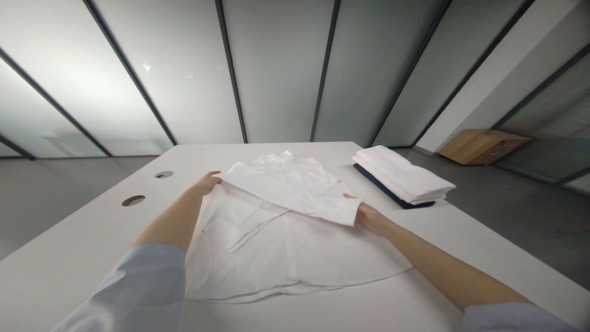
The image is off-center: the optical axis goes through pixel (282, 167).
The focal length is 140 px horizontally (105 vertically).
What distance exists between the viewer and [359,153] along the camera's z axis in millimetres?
633

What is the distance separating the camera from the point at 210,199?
474 mm

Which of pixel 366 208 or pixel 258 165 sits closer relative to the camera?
pixel 366 208

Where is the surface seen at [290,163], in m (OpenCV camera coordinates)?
(0.041, -0.024, 0.714)

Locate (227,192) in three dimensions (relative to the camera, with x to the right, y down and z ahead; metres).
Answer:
(-0.195, 0.121, 0.506)

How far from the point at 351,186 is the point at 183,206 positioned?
546mm

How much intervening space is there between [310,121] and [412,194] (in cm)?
184.9

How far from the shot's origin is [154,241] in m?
0.251

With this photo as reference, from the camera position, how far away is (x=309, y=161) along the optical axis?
733mm

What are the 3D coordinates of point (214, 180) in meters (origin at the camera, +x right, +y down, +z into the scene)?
(-0.228, 0.061, 0.479)

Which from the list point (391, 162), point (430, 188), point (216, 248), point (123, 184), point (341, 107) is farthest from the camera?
point (341, 107)

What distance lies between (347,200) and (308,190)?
0.487 feet

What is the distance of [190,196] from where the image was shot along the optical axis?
0.374 metres

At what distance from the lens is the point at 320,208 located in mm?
400

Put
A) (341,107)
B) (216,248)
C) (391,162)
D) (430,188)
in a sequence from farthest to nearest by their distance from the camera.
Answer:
(341,107) → (391,162) → (430,188) → (216,248)

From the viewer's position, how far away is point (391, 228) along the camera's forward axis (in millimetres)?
326

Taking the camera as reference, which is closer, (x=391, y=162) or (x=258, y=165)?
(x=391, y=162)

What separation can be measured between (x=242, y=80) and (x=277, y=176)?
1.661m

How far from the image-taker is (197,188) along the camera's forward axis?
0.406 m

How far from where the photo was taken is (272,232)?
384mm

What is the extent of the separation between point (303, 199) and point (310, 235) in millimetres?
127

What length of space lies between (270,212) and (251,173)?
0.852 feet

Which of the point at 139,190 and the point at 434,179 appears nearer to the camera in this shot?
the point at 434,179
